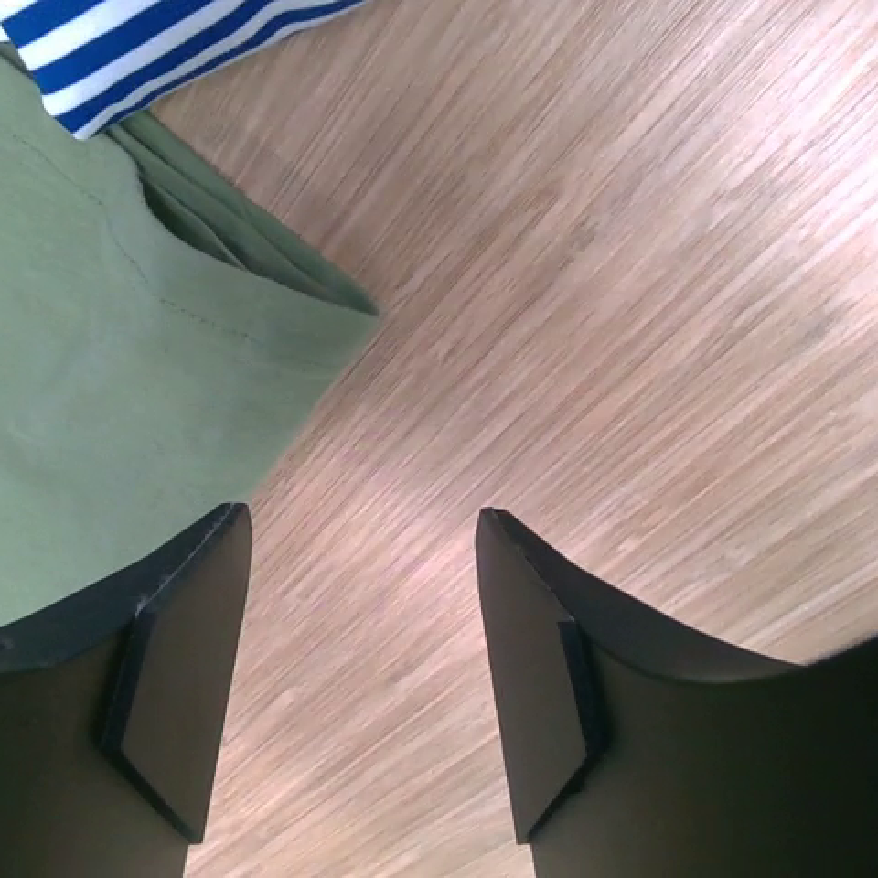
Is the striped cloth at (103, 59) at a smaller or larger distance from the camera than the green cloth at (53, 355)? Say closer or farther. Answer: Closer
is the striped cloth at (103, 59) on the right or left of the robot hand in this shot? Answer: Left
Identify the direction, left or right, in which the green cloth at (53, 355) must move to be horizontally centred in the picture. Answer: Right
